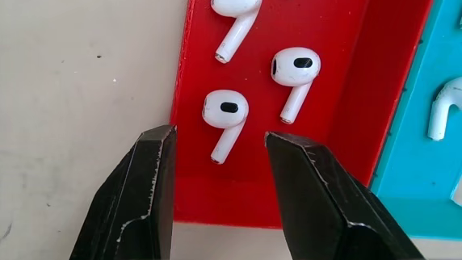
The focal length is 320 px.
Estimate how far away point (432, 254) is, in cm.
16.6
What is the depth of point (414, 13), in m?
0.103
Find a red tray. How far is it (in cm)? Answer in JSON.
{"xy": [362, 16], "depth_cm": 12.6}
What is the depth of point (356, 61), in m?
0.127
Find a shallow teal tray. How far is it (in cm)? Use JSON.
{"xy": [417, 174], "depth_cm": 14.9}
